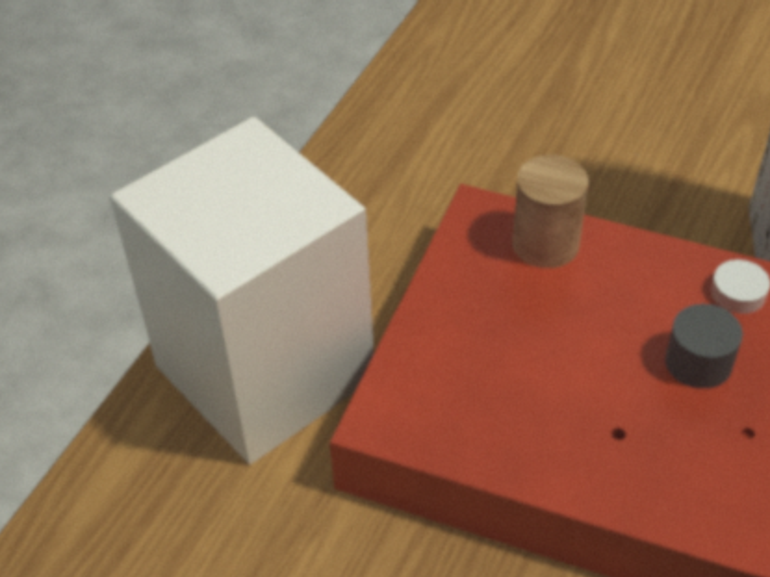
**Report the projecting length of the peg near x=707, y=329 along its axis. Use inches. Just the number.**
0.8

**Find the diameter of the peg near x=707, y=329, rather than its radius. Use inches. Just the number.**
1.0

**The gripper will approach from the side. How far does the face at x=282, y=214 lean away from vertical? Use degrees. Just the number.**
90

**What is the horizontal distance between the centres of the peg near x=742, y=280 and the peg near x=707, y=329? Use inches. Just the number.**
1.6

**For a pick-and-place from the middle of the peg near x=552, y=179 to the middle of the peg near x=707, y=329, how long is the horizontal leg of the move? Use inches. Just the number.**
3.2

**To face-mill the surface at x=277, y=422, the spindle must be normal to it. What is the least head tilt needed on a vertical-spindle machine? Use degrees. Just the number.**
90

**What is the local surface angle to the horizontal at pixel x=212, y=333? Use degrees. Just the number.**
90

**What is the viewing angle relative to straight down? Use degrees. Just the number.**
41

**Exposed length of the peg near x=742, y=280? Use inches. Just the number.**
0.3

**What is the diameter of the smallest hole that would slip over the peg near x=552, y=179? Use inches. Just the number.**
1.1

